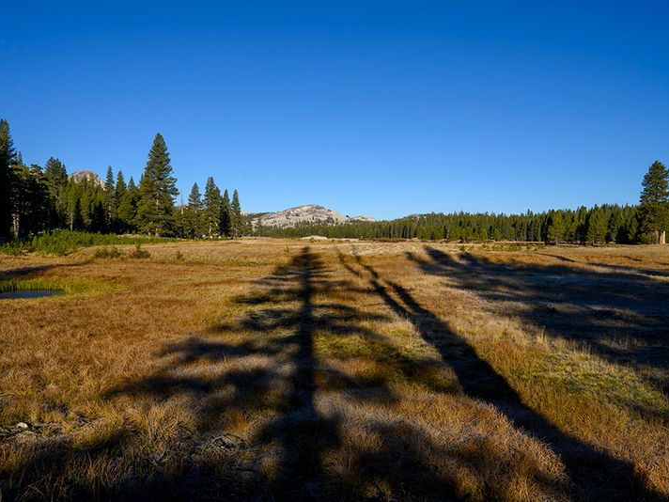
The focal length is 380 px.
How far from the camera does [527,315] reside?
15.8 meters

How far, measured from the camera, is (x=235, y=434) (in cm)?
562

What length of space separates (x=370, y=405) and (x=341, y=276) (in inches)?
938

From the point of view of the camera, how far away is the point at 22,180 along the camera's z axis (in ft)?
201

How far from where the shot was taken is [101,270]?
29.0 m

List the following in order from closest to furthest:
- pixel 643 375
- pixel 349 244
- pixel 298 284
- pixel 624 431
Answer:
pixel 624 431 < pixel 643 375 < pixel 298 284 < pixel 349 244

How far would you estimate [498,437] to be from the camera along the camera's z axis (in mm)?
5261

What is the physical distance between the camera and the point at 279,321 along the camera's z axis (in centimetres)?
1461

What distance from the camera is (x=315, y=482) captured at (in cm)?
444

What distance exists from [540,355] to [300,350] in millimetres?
6470

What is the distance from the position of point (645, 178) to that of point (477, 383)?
8620 centimetres

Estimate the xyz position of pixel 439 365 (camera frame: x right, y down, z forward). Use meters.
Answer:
(2.61, 2.86, 9.42)

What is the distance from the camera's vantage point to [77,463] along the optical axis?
14.4 feet

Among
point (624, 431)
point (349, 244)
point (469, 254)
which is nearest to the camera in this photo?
point (624, 431)

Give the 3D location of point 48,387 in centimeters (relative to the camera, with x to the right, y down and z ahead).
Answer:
(-554, 265, 718)

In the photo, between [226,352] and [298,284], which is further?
[298,284]

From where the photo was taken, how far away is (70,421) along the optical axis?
5.88m

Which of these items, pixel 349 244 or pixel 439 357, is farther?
pixel 349 244

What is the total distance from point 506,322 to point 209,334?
10643 millimetres

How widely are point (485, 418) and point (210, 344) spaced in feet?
25.9

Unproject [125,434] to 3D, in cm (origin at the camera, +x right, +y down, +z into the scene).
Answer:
(-297, 261, 529)

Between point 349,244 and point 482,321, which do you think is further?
point 349,244

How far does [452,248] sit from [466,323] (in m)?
42.4
